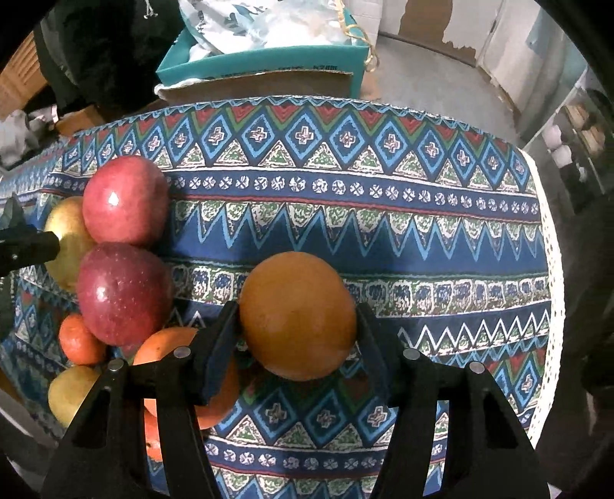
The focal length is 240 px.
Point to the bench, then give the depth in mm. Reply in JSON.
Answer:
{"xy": [422, 238], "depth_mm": 160}

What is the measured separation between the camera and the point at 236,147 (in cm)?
17.5

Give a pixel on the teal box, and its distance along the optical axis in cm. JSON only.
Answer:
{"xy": [265, 65], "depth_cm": 28.2}

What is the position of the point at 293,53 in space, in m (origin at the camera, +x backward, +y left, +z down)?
(-0.266, 0.005, -0.290)

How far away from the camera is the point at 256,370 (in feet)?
0.470

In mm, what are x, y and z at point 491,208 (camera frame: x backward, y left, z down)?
(-155, -172, -35)

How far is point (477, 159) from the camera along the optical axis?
15.9cm

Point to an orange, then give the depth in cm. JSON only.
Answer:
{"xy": [297, 318], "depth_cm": 9.0}

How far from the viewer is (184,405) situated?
0.050 metres

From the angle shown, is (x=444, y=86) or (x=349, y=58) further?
(x=444, y=86)

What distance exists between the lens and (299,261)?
105 mm

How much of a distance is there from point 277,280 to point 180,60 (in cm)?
47.8

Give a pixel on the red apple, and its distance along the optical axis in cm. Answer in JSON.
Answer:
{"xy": [122, 293], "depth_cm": 9.6}

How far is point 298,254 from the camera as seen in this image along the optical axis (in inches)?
4.31

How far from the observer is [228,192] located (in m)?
0.174

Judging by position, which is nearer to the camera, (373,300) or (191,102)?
(373,300)

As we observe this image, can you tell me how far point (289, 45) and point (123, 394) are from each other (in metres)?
0.436

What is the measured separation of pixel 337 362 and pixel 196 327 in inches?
4.19

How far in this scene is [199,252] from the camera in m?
0.166

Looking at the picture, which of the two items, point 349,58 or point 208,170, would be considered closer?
point 208,170

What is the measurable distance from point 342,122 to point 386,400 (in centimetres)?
18.7
